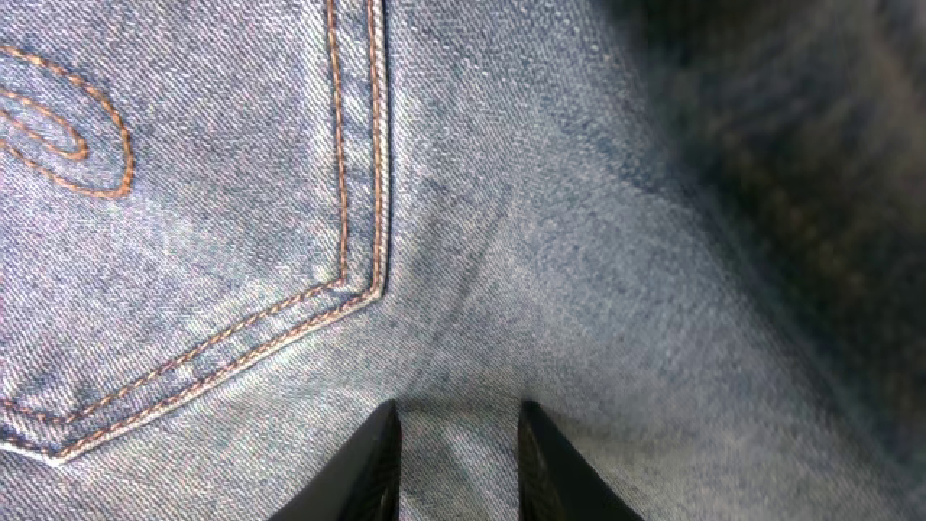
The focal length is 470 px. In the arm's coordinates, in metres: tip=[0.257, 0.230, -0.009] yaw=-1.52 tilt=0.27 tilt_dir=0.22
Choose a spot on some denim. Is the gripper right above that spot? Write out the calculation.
Denim: at (576, 301)
Where the gripper would land: (461, 409)
Gap right in the image: about 0.023 m
Gap up in the image: about 0.026 m
Image right, in the arm's axes = (cos(yaw), sin(yaw)) = (cos(-1.52), sin(-1.52)) = (0.051, -0.999)
Image up, in the arm's axes = (-sin(yaw), cos(yaw)) = (0.999, 0.051)
Move = gap right * image right + gap up * image up = 0.023 * (0.051, -0.999) + 0.026 * (0.999, 0.051) = (0.027, -0.022) m
Target = tip + move = (0.257, 0.230) + (0.027, -0.022) = (0.284, 0.208) m
Distance to move = sqrt(0.027^2 + (-0.022)^2) = 0.035 m
Lined up (within 0.02 m)? 0.035 >= 0.02, so no
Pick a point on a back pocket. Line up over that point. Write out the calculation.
Back pocket: at (194, 168)
Where the gripper would land: (461, 409)
Gap right in the image: about -0.054 m
Gap up in the image: about 0.052 m
Image right, in the arm's axes = (cos(yaw), sin(yaw)) = (cos(-1.52), sin(-1.52)) = (0.051, -0.999)
Image up, in the arm's axes = (-sin(yaw), cos(yaw)) = (0.999, 0.051)
Move = gap right * image right + gap up * image up = -0.054 * (0.051, -0.999) + 0.052 * (0.999, 0.051) = (0.049, 0.057) m
Target = tip + move = (0.257, 0.230) + (0.049, 0.057) = (0.306, 0.287) m
Distance to move = sqrt(0.049^2 + 0.057^2) = 0.075 m
Already lined up (within 0.02 m)? 0.075 >= 0.02, so no
